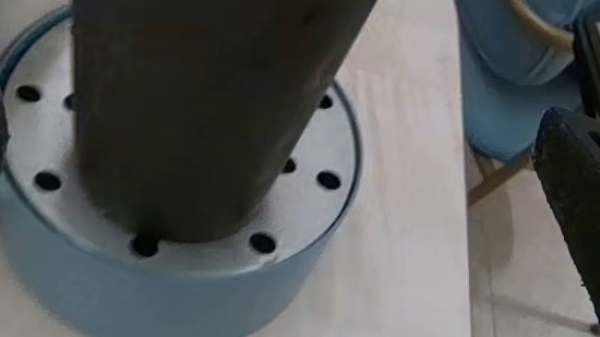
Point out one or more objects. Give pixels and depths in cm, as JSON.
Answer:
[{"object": "cup", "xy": [218, 19], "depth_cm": 13.5}]

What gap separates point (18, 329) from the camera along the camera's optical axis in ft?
0.721

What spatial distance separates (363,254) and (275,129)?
11.6cm

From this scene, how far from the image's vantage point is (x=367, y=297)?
0.264 metres

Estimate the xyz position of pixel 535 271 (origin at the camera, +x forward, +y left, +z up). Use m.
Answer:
(1.212, -0.371, -0.163)

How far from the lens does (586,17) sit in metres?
0.540

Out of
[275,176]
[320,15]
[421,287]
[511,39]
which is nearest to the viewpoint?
[320,15]

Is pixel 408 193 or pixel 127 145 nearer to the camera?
pixel 127 145

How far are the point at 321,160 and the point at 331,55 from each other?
0.080 m

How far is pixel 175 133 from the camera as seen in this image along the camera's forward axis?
0.164 m

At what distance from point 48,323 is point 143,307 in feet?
0.135

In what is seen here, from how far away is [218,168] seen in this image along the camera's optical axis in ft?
0.577

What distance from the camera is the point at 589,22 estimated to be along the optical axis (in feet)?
1.752

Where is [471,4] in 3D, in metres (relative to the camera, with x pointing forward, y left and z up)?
(0.925, -0.211, 0.206)

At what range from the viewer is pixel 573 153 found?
117 mm

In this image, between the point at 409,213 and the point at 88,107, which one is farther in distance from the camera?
the point at 409,213

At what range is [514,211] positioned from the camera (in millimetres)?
1275

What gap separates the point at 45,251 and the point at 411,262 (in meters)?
0.140
